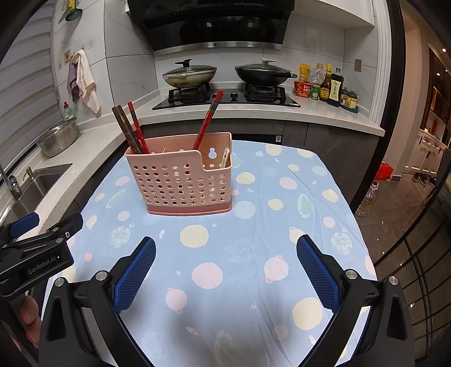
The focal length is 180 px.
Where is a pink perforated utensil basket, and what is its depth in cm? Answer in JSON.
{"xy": [179, 181], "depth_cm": 29.2}
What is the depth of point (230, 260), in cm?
27.2
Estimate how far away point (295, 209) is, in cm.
34.8
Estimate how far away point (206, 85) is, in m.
0.93
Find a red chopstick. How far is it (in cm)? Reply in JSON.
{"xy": [220, 94], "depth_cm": 24.6}
